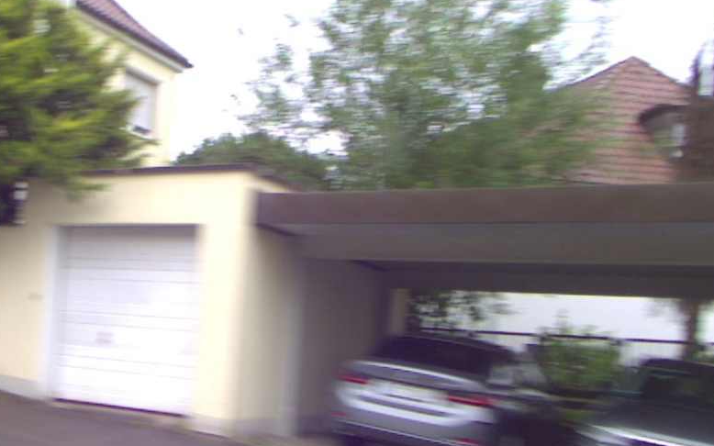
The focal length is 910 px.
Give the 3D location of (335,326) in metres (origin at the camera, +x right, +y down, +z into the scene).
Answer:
(-0.29, 1.32, 12.25)

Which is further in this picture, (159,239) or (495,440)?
(159,239)

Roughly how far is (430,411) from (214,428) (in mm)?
2306

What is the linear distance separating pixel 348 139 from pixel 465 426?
842 cm

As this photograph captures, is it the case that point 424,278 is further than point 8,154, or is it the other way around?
point 424,278

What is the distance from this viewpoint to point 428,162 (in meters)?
17.0

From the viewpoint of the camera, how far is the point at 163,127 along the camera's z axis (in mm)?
21844

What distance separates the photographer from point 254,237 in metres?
10.1

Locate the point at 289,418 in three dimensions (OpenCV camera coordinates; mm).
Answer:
(-776, 2188, 10528)

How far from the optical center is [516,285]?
13067 millimetres

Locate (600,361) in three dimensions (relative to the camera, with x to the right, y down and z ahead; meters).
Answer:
(4.15, 2.35, 16.82)

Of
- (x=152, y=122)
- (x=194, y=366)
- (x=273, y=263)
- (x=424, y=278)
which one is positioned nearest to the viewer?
(x=194, y=366)

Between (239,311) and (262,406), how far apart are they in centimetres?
121

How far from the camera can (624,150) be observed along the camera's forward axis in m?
9.48

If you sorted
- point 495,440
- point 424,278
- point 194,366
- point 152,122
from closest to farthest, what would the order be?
point 495,440, point 194,366, point 424,278, point 152,122

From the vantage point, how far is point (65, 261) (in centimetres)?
1102

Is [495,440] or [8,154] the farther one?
[8,154]

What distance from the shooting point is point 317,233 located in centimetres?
1057

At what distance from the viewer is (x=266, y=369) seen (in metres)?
10.4

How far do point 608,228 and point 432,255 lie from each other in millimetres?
1820

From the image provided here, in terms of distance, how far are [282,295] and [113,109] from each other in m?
3.51

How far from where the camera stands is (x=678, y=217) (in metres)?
8.43

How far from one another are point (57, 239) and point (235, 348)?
2.96m
